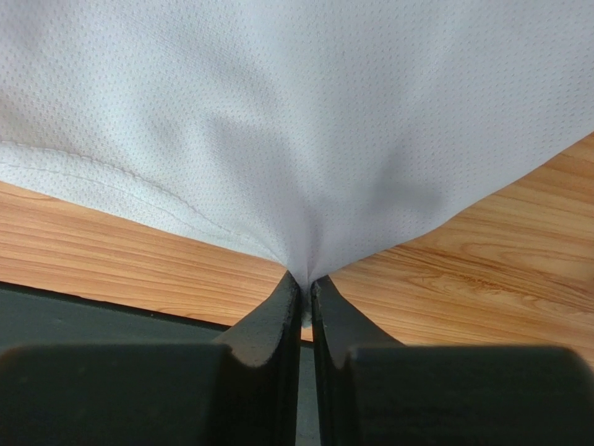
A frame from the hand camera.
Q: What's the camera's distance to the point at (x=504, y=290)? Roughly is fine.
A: 0.15 meters
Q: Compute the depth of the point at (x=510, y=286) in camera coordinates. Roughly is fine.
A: 0.15 meters
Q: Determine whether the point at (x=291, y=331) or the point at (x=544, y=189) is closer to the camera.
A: the point at (x=291, y=331)
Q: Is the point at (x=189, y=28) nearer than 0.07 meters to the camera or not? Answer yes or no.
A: no
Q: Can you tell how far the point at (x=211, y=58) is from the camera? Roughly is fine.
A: 0.10 meters
